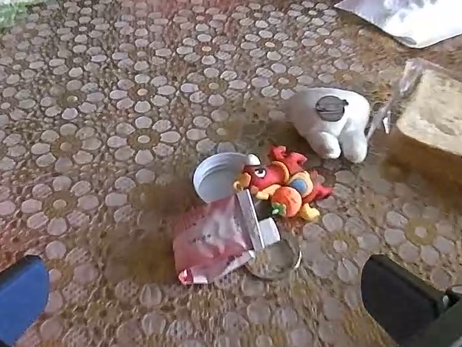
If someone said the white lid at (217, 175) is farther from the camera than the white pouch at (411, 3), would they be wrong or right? Wrong
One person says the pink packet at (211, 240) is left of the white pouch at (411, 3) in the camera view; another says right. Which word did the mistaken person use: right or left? Right
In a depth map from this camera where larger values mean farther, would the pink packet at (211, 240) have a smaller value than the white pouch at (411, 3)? Yes
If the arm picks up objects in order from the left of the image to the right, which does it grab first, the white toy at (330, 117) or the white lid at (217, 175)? The white lid
